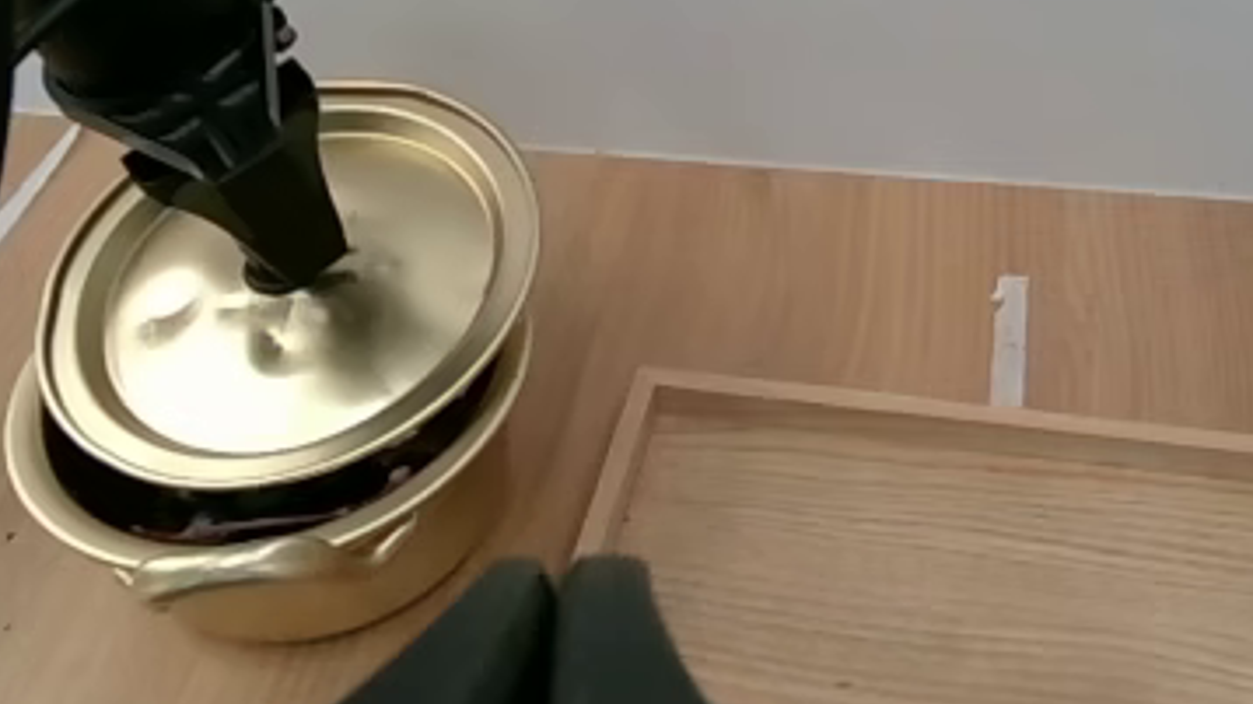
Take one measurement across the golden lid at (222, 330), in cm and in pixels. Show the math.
True span ≈ 16.7 cm
Endpoints: (54, 412), (530, 182)
Span in pixels = √((530 − 54)² + (412 − 182)²) = 529 px
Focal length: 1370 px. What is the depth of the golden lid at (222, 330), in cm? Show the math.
Distance from the camera = focal length × true span / span in pixels = 1370 × 16.7 / 529 = 43.2 cm
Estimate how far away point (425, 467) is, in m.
0.401
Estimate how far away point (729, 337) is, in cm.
53.1
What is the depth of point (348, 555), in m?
0.389
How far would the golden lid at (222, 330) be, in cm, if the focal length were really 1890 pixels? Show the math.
Distance from the camera = focal length × true span / span in pixels = 1890 × 16.7 / 529 = 59.7 cm
